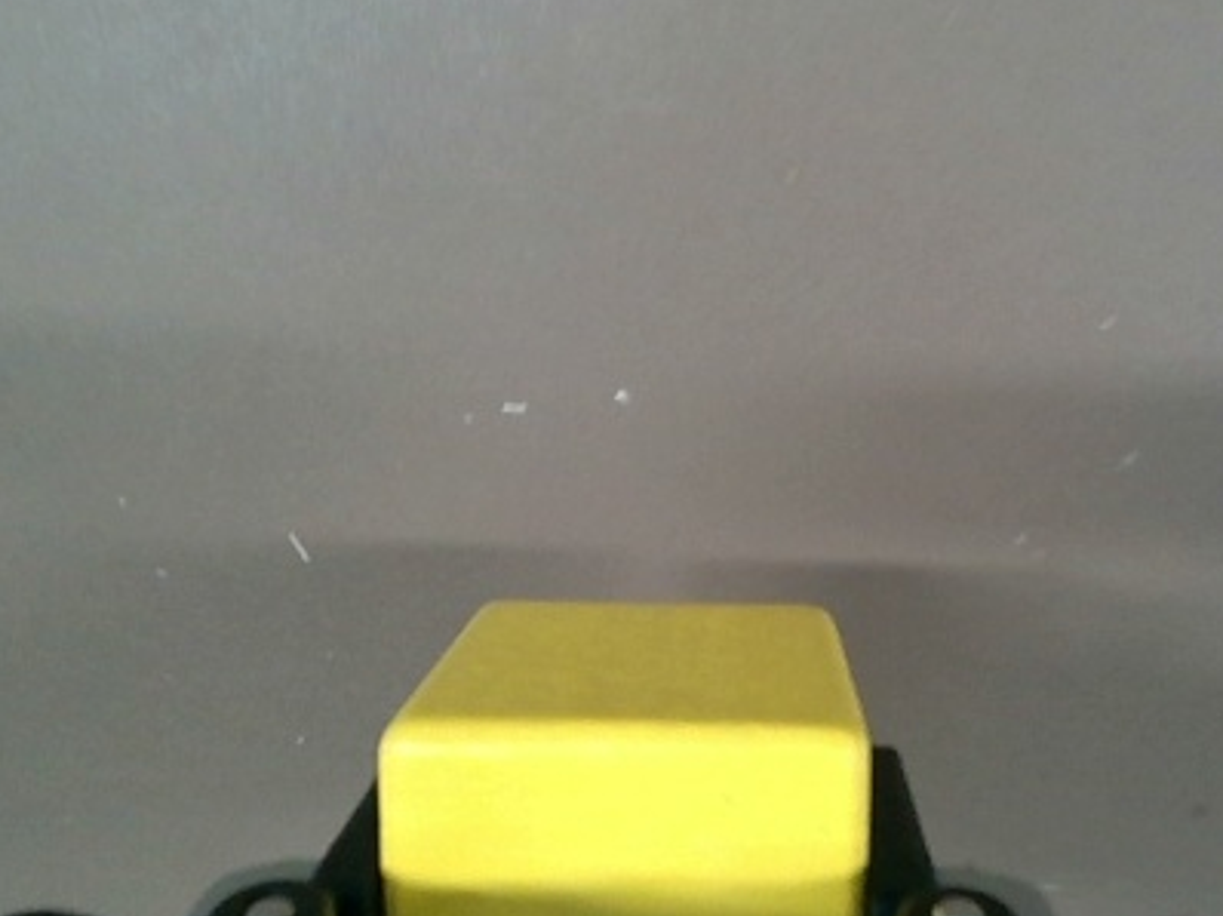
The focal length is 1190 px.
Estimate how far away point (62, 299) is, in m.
0.237
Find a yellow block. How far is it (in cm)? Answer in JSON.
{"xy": [625, 788], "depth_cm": 11.7}
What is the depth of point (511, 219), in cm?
23.0
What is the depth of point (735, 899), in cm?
11.8
